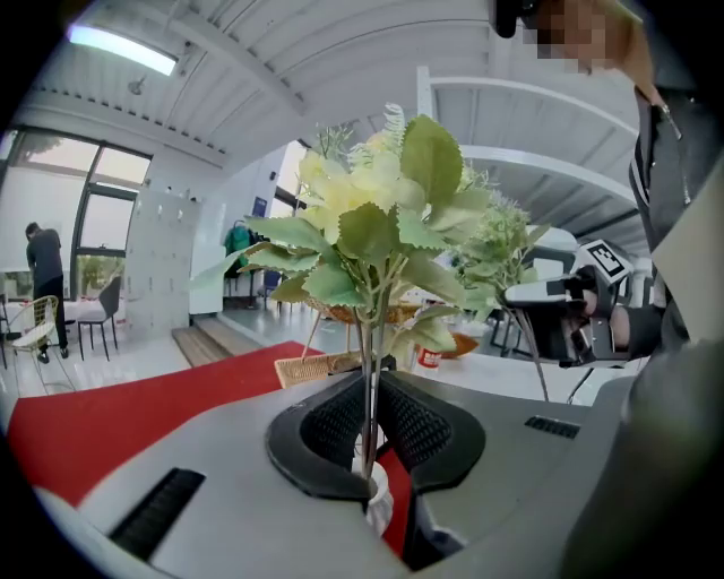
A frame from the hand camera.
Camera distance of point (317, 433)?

59 millimeters

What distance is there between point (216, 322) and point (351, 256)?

2811 millimeters

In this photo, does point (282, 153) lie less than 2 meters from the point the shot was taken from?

no

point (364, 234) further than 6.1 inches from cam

no

